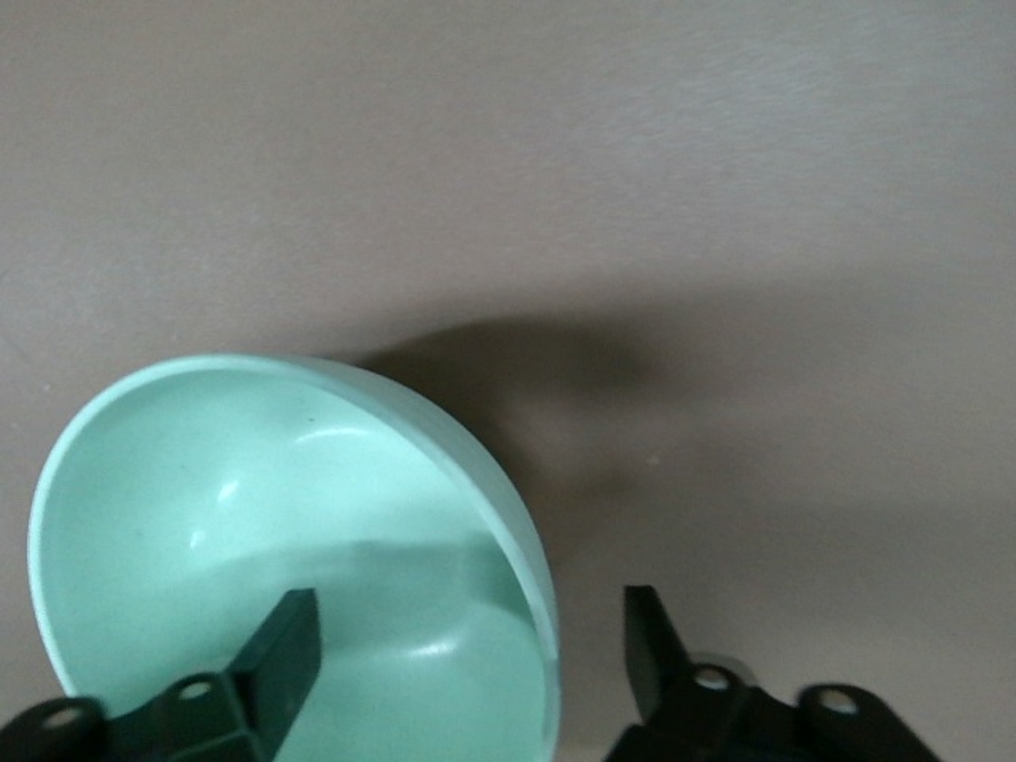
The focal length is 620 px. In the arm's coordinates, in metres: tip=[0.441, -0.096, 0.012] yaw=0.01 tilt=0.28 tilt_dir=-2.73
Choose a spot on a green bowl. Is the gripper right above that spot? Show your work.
Green bowl: at (219, 483)
Going straight down, the gripper lands at: (484, 584)
Offset right in the image ≈ -0.080 m
Offset up in the image ≈ 0.026 m
Image right, in the arm's axes = (cos(yaw), sin(yaw)) = (cos(0.01), sin(0.01)) = (1.000, 0.010)
Image up, in the arm's axes = (-sin(yaw), cos(yaw)) = (-0.010, 1.000)
Move = offset right × image right + offset up × image up = -0.080 × (1.000, 0.010) + 0.026 × (-0.010, 1.000) = (-0.080, 0.025) m
Target = tip + move = (0.441, -0.096) + (-0.080, 0.025) = (0.361, -0.071) m
Distance to move = √((-0.080)² + 0.025²) = 0.084 m
Lined up (within 0.02 m)? 0.084 ≥ 0.02, so no
